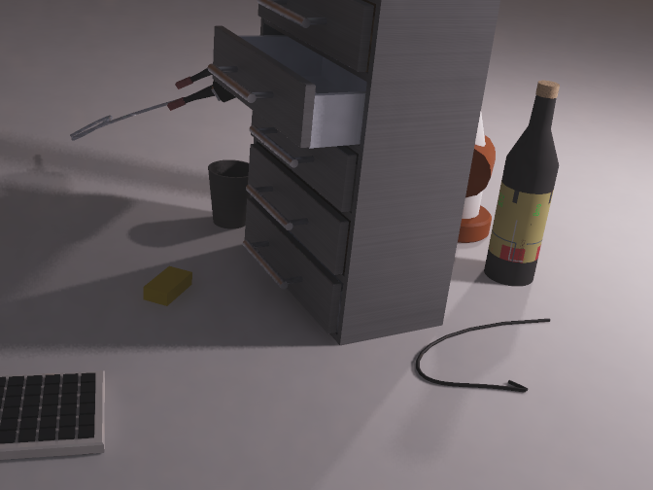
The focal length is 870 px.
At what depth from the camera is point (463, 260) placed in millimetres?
1362

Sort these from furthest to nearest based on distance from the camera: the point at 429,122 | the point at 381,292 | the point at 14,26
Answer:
1. the point at 14,26
2. the point at 381,292
3. the point at 429,122

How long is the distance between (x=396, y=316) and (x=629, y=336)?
335 mm

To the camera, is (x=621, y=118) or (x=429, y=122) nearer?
(x=429, y=122)

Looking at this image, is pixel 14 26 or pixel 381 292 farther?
pixel 14 26

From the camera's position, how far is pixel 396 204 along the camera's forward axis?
3.433 ft

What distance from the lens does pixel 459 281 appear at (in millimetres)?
1295

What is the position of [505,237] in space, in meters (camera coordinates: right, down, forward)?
(0.264, -0.011, 1.272)

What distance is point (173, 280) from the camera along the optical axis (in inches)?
46.27

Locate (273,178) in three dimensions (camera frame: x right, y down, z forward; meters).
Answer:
(-0.073, -0.092, 1.196)

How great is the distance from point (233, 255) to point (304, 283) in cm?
19.3

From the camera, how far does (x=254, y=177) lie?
1.258m

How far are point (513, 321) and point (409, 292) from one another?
0.173 meters

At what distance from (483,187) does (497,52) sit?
149.4 centimetres

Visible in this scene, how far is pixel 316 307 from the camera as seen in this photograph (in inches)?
44.30

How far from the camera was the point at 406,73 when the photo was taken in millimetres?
971

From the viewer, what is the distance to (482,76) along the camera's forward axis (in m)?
1.022
